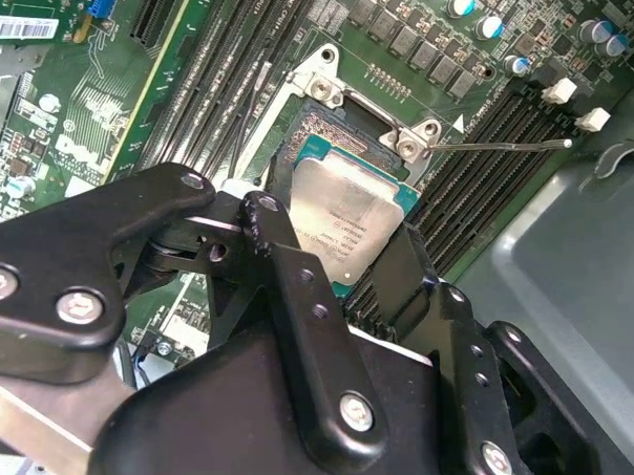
How far does the spot at (309, 324) lie from the point of view of this shot? (Unit: mm) Leave out the unit.
73
How far does the spot at (120, 122) lie from the point of view of this shot? (Unit: mm) Leave out the unit.
188
How far does the spot at (220, 20) lie from the point of view of this shot? (Unit: mm) Leave out the unit.
167
How far does the spot at (181, 278) lie from the point of view of this shot? (Unit: mm) Leave out the unit.
223
How far does the spot at (135, 293) lie from the point of view of this shot? (Unit: mm) Leave out the unit.
93
